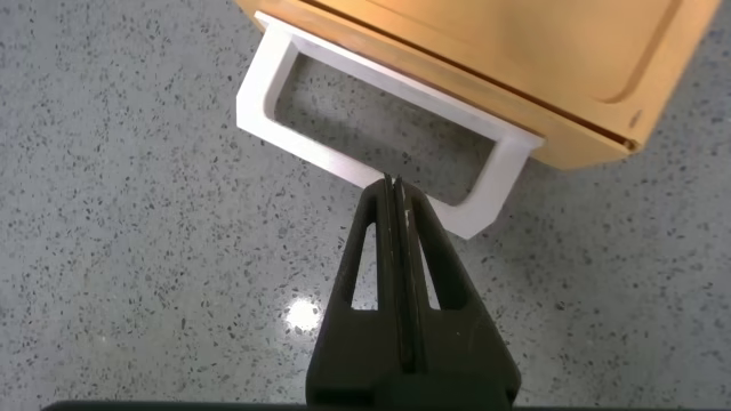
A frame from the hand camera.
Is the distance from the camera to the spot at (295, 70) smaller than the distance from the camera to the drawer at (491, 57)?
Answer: no
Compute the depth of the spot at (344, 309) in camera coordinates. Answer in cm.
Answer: Its depth is about 8.0 cm.
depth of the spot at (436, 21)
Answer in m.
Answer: It's 0.147 m away.
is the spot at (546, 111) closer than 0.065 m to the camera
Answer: no
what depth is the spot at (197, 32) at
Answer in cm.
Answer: That's 24.1 cm.
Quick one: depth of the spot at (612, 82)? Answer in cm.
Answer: About 13.9 cm from the camera.
